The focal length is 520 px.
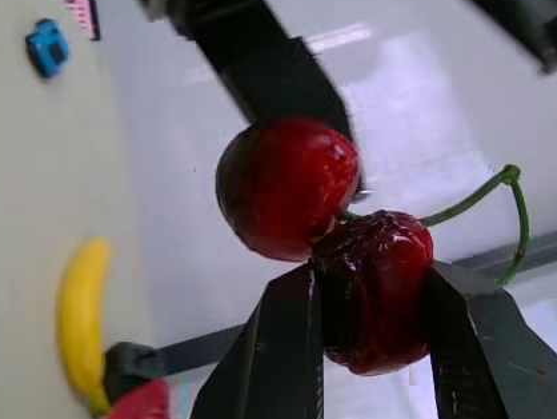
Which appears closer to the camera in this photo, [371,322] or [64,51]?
[371,322]

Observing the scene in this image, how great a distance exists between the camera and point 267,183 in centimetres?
9.9

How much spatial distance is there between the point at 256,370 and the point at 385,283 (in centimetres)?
3.0

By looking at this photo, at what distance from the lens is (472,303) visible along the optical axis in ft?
0.245

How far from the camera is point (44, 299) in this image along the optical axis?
0.432 m

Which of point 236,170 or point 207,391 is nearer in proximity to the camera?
point 207,391

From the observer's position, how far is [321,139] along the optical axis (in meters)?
0.100

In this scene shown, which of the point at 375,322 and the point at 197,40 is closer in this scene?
the point at 375,322

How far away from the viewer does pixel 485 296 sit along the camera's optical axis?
7.6 cm

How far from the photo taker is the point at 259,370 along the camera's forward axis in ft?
0.219

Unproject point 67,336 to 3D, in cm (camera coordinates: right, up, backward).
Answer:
(-17.1, -10.4, -43.5)

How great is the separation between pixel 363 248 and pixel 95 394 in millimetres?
420

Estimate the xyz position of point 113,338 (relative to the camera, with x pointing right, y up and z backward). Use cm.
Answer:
(-16.5, -13.0, -53.7)

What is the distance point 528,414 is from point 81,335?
0.435m

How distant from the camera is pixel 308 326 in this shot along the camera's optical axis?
0.251 feet

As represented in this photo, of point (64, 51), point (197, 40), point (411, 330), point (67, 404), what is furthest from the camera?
point (64, 51)

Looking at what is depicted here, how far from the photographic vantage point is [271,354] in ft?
0.228

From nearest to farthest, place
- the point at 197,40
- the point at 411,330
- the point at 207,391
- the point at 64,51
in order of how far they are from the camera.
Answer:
the point at 207,391 → the point at 411,330 → the point at 197,40 → the point at 64,51

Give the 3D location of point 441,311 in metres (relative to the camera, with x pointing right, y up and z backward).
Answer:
(0.027, -0.017, -0.084)

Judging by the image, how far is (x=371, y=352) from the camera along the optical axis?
0.282ft

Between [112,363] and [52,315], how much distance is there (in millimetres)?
79

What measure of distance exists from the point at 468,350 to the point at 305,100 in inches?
3.76

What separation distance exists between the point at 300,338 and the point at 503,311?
3.0 cm
